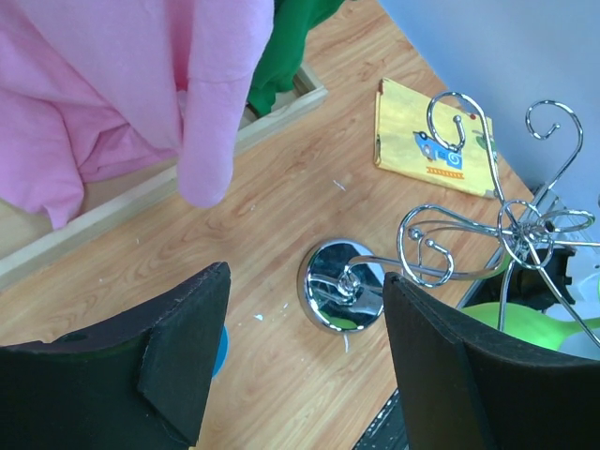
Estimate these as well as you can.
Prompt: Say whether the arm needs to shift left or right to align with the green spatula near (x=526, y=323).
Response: right

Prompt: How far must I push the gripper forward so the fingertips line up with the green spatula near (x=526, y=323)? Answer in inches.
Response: 2.7 inches

